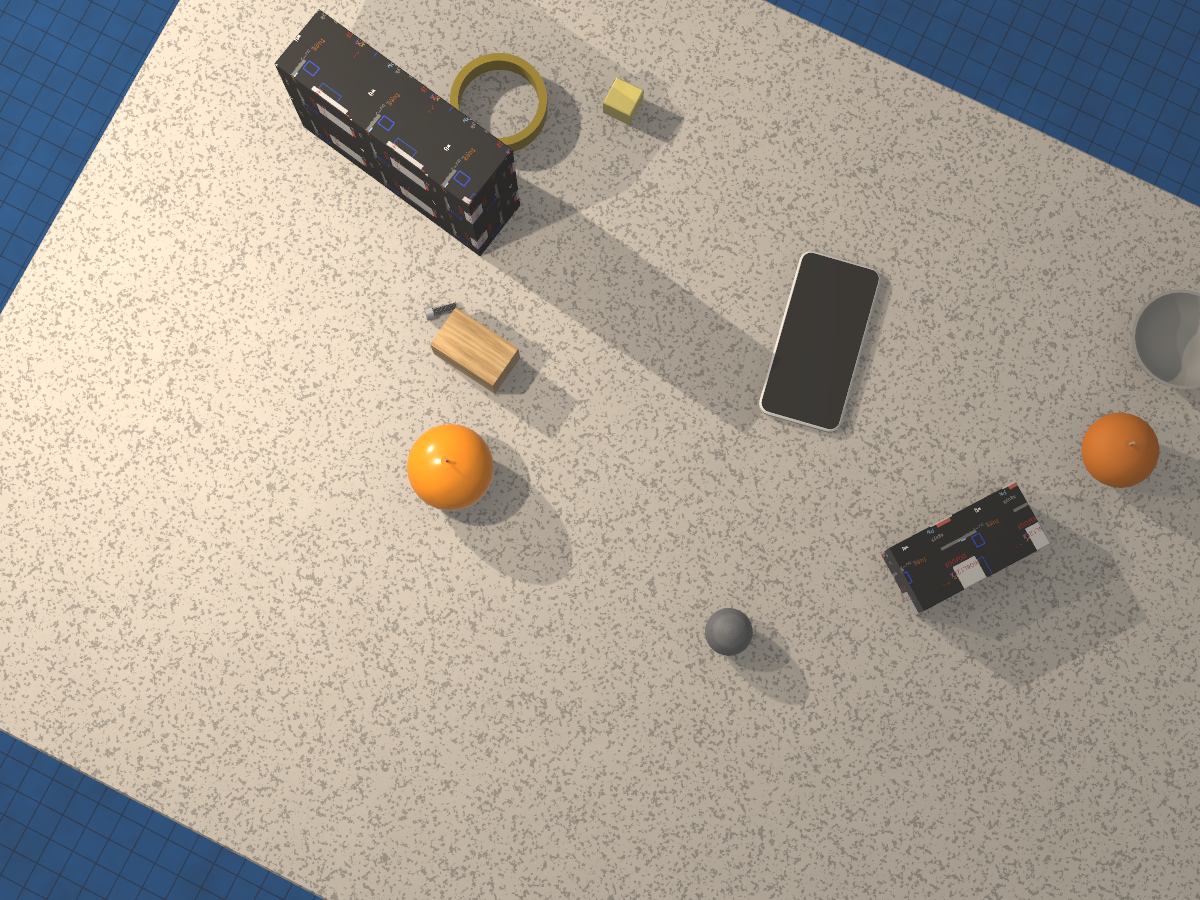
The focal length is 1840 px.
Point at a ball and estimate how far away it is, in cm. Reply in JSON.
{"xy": [728, 631], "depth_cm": 162.5}
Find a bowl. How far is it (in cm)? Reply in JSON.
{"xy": [1170, 338], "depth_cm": 170.9}
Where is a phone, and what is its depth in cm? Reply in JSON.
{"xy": [819, 341], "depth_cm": 170.3}
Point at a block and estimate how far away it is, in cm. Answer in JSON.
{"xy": [475, 350], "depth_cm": 166.7}
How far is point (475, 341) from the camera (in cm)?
166.8
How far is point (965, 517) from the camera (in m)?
1.634
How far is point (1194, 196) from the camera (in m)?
2.648
